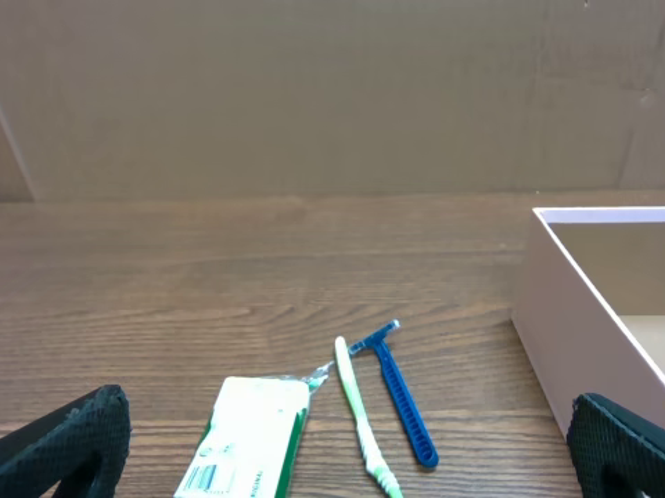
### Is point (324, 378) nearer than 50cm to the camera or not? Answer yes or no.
Yes

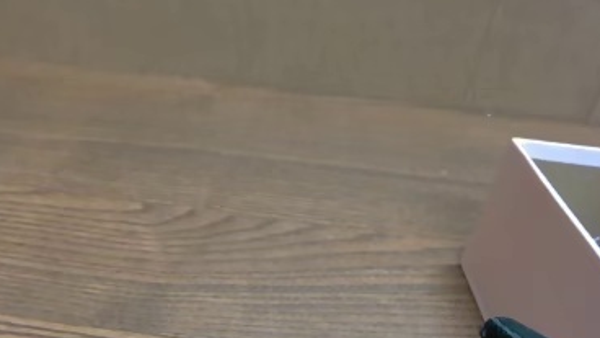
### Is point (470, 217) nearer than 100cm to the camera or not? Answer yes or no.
Yes

